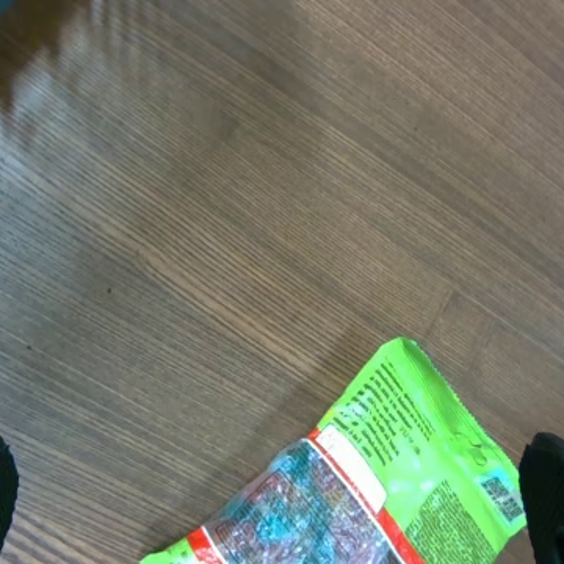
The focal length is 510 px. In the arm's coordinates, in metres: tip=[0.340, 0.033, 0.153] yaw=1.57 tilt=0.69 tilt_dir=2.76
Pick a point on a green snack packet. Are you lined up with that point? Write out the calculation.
Green snack packet: pixel (389, 488)
Where the gripper would land if lowered vertically: (168, 407)
Error right in the picture ≈ 0.110 m
Error up in the picture ≈ -0.040 m
Picture right, in the arm's axes = (cos(yaw), sin(yaw)) = (cos(1.57), sin(1.57)) = (0.001, 1.000)
Picture up, in the arm's axes = (-sin(yaw), cos(yaw)) = (-1.000, 0.001)
Move = error right × picture right + error up × picture up = 0.110 × (0.001, 1.000) + (-0.040) × (-1.000, 0.001) = (0.040, 0.110) m
Target = tip + move = (0.340, 0.033) + (0.040, 0.110) = (0.380, 0.143) m
Distance to move = √(0.040² + 0.110²) = 0.117 m
Lined up (within 0.02 m)? 0.117 ≥ 0.02, so no
